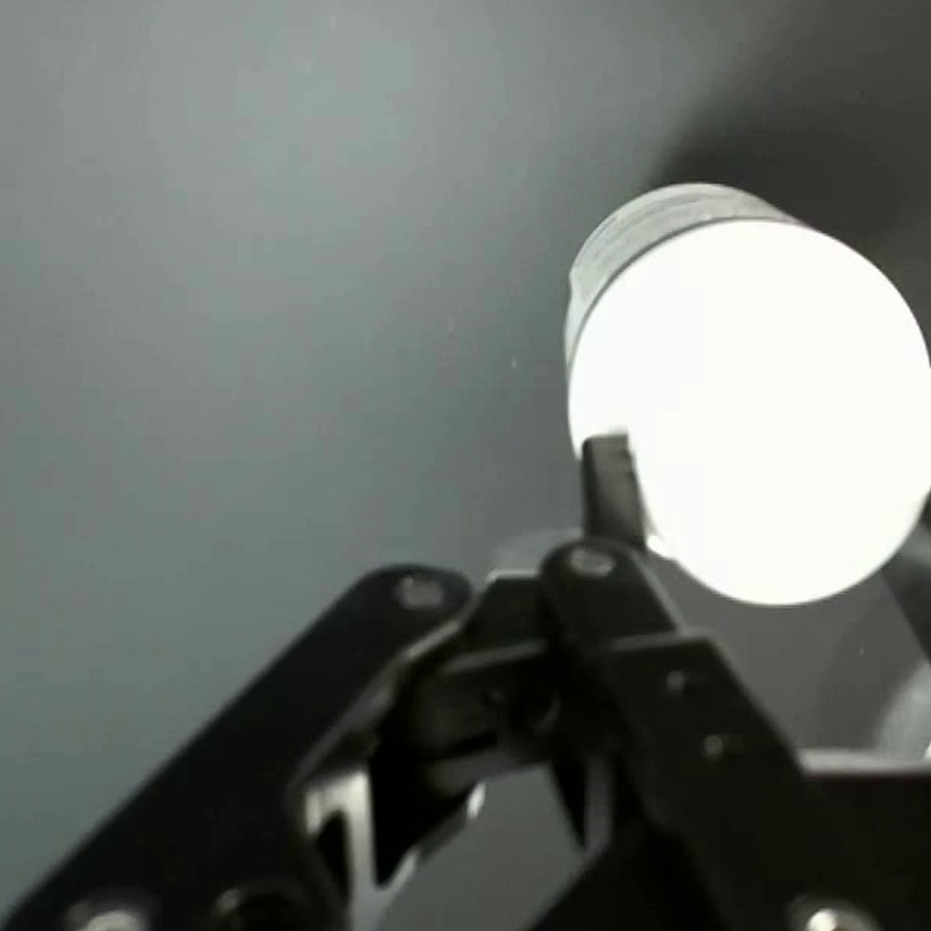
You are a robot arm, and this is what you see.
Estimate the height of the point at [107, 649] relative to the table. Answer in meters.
It's 0.000 m up.
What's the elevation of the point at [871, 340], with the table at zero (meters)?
It's 0.130 m up.
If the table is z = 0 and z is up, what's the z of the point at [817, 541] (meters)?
It's 0.141 m up.
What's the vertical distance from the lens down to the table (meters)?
It's 0.287 m up.
